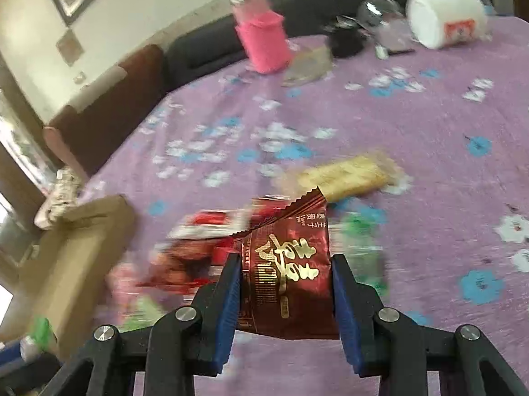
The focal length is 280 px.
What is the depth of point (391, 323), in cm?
7.0
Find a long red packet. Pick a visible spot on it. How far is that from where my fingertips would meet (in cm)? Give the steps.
Where the fingertips would meet: at (286, 265), depth ≈ 12.9 cm
Long red packet: at (286, 302), depth ≈ 10.1 cm
Forward = object depth - fingertip depth = 10.1 - 12.9 = -2.8 cm
Right of the fingertips ≈ 0.0 cm
Down from the fingertips ≈ 0.7 cm
Straight-line distance = √(forward² + right² + down²) = √((-2.8)² + 0.0² + 0.7²) = 2.9 cm
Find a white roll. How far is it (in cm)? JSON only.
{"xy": [448, 17], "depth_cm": 28.1}
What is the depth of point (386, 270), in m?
0.16
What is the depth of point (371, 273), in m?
0.16
